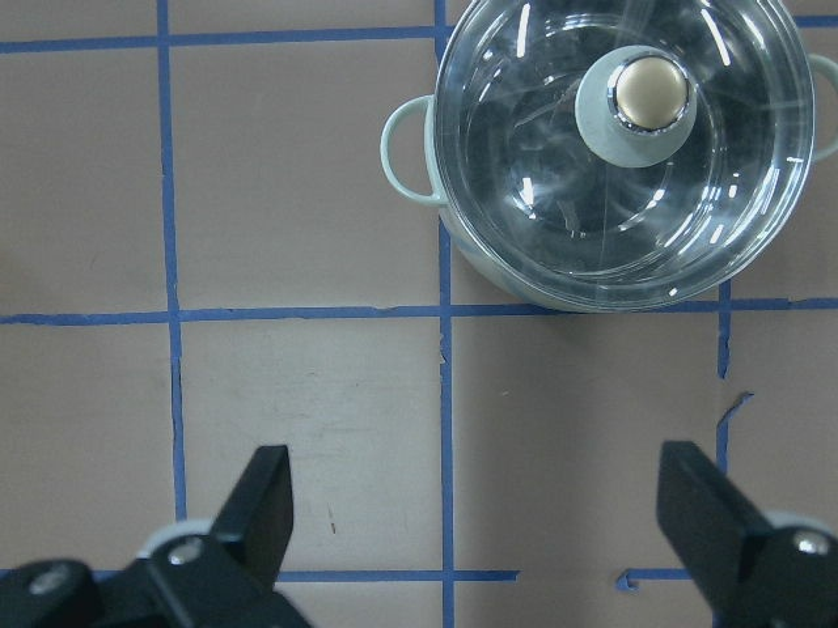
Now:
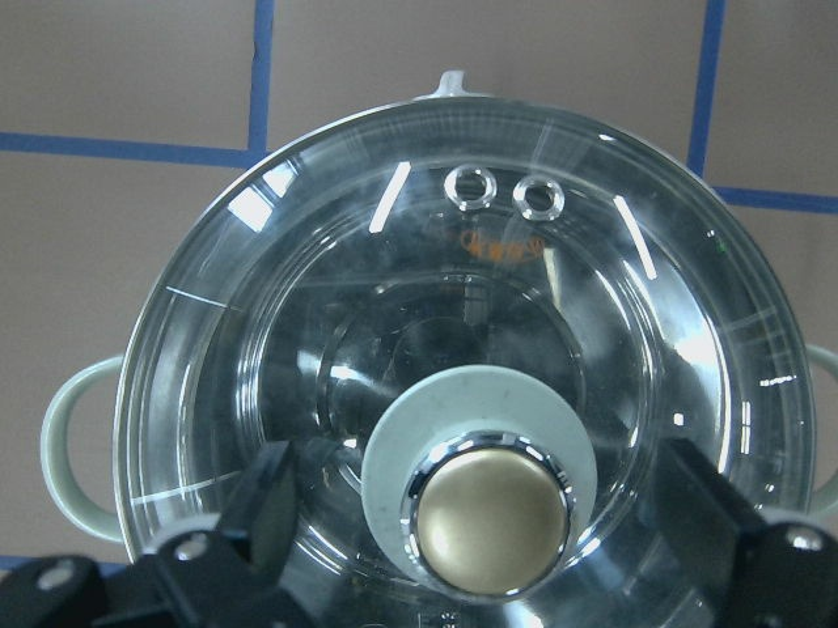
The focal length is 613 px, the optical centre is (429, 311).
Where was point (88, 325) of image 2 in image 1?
[339, 149]
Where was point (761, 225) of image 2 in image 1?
hidden
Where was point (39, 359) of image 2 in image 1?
[310, 174]
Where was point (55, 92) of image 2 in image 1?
[311, 0]
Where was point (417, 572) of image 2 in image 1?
[615, 135]
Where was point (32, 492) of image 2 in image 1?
[308, 264]
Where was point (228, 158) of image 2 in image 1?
[422, 31]
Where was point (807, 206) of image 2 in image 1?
[810, 22]
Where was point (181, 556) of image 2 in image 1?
on the gripper
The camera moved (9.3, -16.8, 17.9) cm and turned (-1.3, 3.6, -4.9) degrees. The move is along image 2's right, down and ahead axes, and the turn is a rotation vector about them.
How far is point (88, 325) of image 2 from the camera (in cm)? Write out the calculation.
In image 1: (339, 149)
Lens distortion: small
Without the rotation = (339, 149) rotated by (1.3, -3.6, 4.9) degrees = (314, 123)
Disparity in x = 314 - 88 = 226 px
Pixels from centre = 314 - 429 = -115 px
Depth = (focal length · move right - pixels from centre · move ahead) / disparity = (613 · 9.3 - (-115) · 17.9) / 226 = (5700.9 - (-2058.5)) / 226 = 7759.4 / 226 = 34.3 cm
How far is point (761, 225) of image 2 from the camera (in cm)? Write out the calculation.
In image 1: hidden, so can't triangulate
Depth by eye ≈ 34.6 cm
